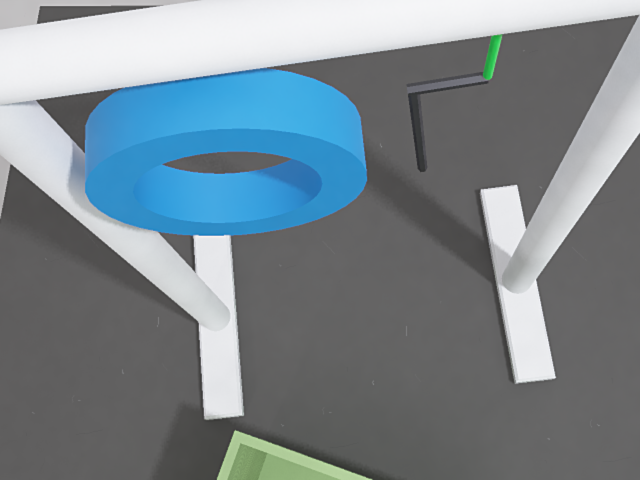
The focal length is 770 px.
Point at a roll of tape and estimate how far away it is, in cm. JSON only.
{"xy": [224, 124], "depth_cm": 26.1}
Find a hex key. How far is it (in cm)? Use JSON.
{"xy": [417, 110], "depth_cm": 31.3}
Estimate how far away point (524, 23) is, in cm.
24.1
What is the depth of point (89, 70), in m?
0.244
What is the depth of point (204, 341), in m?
0.622
